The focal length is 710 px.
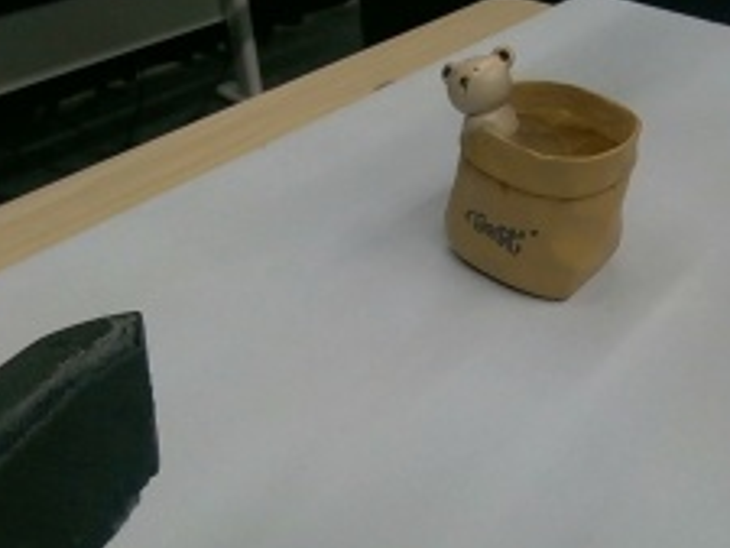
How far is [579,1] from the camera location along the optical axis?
0.656 meters

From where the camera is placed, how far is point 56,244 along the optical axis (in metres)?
0.386

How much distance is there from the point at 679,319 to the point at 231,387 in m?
0.203

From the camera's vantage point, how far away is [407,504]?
0.250m

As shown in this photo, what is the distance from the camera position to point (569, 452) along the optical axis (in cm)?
26.1

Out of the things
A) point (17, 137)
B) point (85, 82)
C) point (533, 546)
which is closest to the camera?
point (533, 546)

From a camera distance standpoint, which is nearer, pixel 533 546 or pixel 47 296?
pixel 533 546

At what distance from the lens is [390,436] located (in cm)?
27.3

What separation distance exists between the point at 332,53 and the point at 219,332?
221.4cm

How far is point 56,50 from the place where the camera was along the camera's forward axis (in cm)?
169.0

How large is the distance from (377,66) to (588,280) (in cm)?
33.3

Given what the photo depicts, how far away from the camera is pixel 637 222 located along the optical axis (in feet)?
1.230

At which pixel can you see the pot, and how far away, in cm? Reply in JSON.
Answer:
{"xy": [543, 202], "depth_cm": 29.3}

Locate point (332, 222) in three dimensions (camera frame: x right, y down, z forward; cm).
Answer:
(-1.7, -2.8, 38.9)

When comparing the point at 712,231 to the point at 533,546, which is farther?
the point at 712,231

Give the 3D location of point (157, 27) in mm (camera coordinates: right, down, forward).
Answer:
(-516, -620, 1844)

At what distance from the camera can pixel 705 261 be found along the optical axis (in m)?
0.345

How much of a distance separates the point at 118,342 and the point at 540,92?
0.292 m
